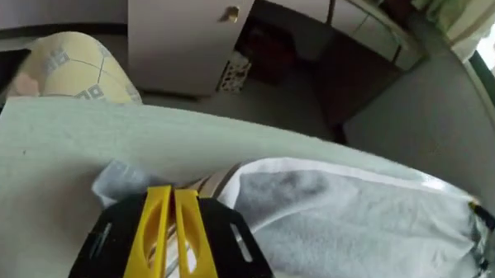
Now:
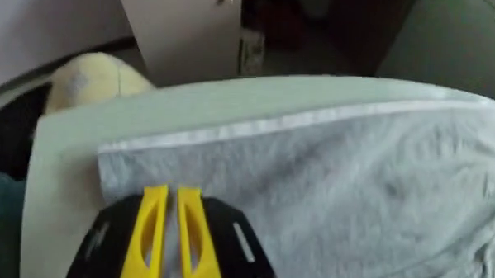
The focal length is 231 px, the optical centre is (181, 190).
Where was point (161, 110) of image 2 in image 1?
[149, 128]
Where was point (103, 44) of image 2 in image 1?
[91, 24]
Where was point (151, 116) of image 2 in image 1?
[136, 132]
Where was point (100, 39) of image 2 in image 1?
[91, 17]
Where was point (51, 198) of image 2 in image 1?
[3, 197]
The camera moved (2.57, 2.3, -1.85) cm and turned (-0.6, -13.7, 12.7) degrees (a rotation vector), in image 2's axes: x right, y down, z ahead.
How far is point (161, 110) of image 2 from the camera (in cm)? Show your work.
Same point in image 1: (149, 128)
Lens distortion: small
Without the rotation = (149, 128) rotated by (0.6, 13.7, -12.7) degrees = (191, 129)
Shift in x = 191 - 161 = 30 px
Pixels from centre = 191 - 181 = 10 px
Depth = (focal length * move right - pixels from centre * move ahead) / shift = (231 * 2.57 - 10 * (-1.85)) / 30 = (593.67 - (-18.5)) / 30 = 612.17 / 30 = 20.4 cm
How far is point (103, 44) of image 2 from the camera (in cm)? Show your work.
Same point in image 1: (91, 24)
Lens distortion: too large to triangulate
Depth ~ 119.9 cm
